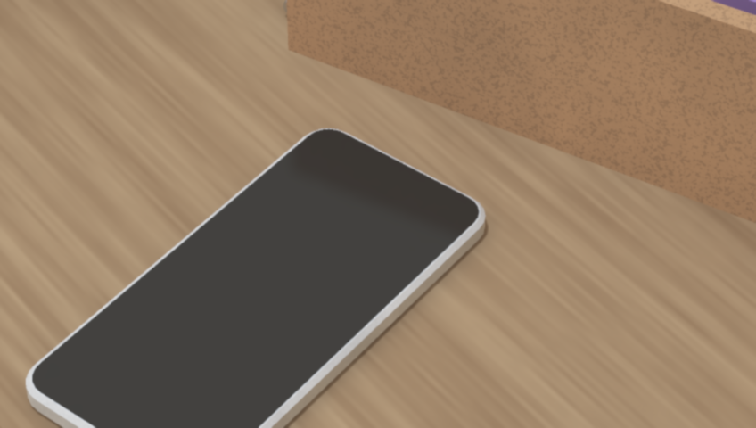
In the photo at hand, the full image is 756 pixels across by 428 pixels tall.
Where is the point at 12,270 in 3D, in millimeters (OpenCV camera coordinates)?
(-115, 18, 677)

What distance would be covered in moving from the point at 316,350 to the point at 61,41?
0.18 metres

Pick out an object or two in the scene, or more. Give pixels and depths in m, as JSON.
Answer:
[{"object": "phone", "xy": [263, 296], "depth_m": 0.658}]

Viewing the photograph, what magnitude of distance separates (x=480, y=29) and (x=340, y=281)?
10.1cm

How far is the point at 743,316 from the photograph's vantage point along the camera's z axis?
66.3 centimetres

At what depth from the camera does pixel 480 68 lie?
0.71 m

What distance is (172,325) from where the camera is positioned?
2.129 ft

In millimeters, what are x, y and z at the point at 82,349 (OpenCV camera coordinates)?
(-88, 40, 642)

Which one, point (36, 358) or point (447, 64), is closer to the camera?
point (36, 358)

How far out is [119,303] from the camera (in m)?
0.66

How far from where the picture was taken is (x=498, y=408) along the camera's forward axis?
636 mm

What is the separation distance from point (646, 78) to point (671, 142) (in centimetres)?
2.5

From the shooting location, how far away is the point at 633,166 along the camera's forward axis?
705 millimetres

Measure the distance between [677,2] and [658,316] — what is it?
0.318 feet

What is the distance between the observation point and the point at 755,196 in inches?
27.00

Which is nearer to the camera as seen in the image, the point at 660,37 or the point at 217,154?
the point at 660,37

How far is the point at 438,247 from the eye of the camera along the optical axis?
673 millimetres
